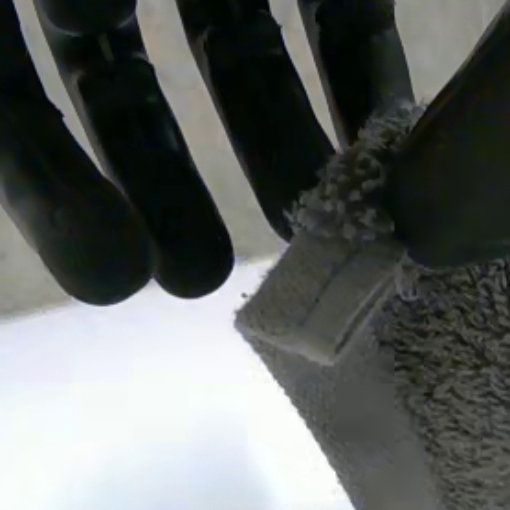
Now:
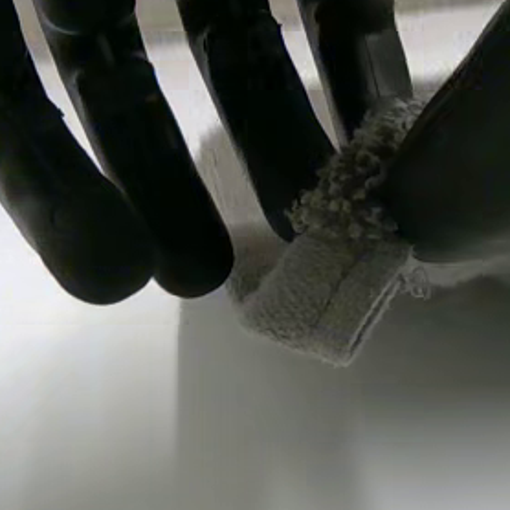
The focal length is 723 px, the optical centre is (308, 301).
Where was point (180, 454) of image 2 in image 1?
out of view
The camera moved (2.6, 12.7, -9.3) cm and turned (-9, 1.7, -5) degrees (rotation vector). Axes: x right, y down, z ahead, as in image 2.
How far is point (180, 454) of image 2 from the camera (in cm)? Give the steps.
Same point in image 1: out of view, so can't triangulate
Depth ≈ 23.9 cm
